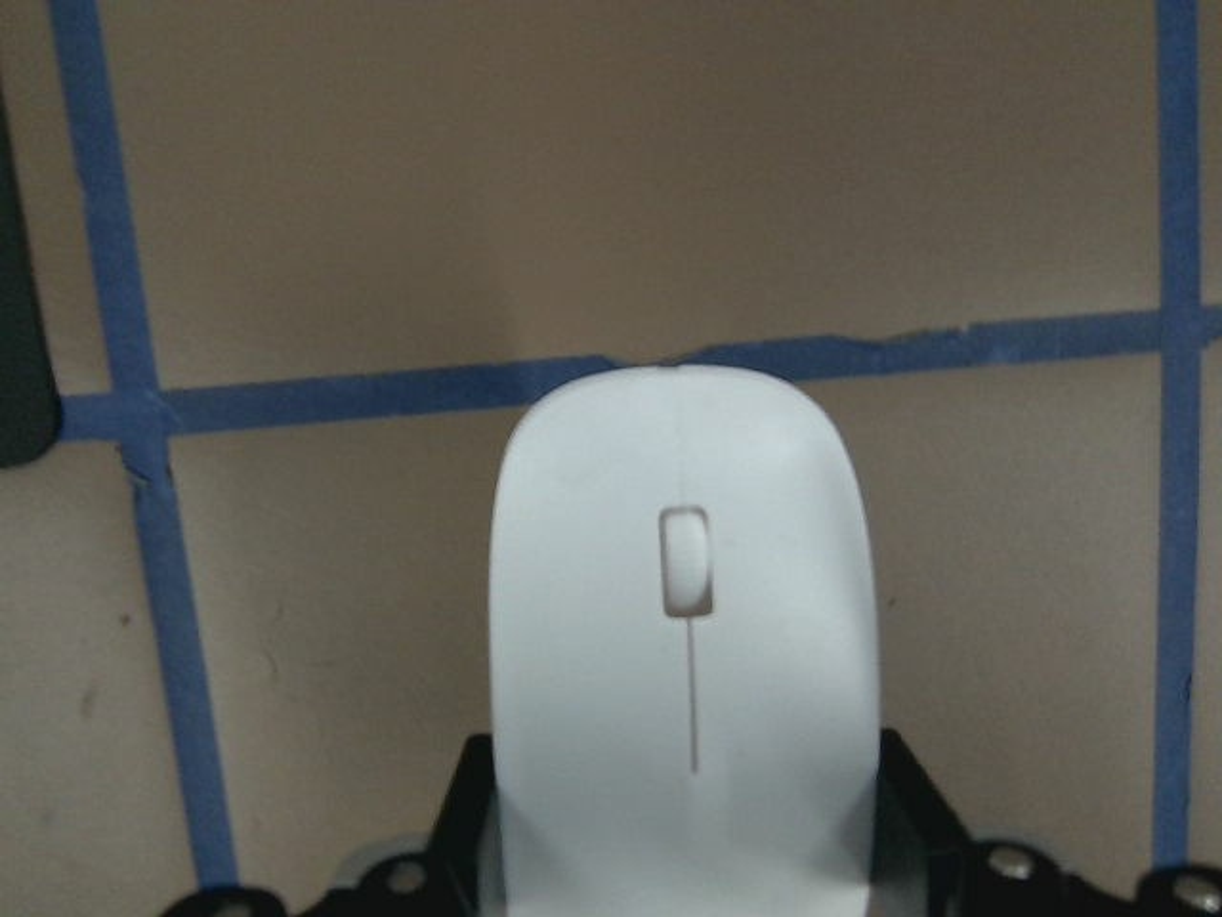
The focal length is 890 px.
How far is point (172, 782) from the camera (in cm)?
21.0
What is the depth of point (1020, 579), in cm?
21.8
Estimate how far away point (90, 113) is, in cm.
18.5
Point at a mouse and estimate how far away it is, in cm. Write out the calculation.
Position in the image: (684, 621)
Opposite edges: (491, 640), (877, 640)
Size in pixels = 877 − 491 = 386 px
Physical size ≈ 6.3 cm
Depth = focal length × physical size ÷ size in pixels = 890 × 6.3 ÷ 386 = 14.5 cm
